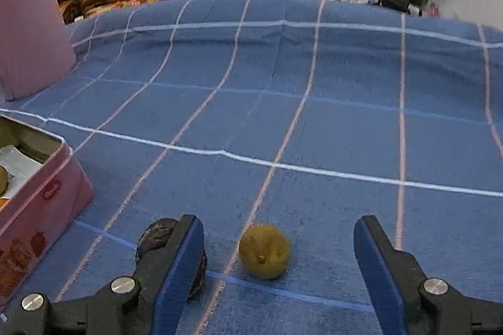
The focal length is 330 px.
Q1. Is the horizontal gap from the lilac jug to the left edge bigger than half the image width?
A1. no

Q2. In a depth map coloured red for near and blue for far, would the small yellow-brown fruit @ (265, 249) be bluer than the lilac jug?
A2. no

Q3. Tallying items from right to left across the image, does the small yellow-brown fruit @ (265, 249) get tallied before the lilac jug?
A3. yes

